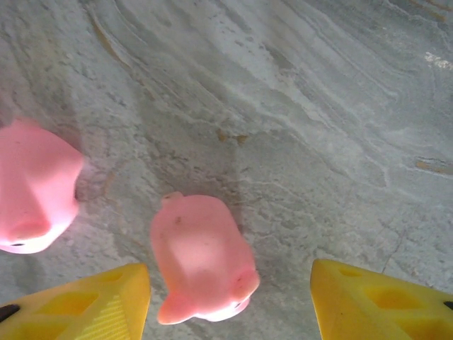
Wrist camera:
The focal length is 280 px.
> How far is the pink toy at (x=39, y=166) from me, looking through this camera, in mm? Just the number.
87
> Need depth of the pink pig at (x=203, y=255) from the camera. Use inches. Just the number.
3.6
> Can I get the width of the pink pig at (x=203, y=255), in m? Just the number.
0.034
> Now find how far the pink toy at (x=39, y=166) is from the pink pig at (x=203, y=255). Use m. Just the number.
0.060
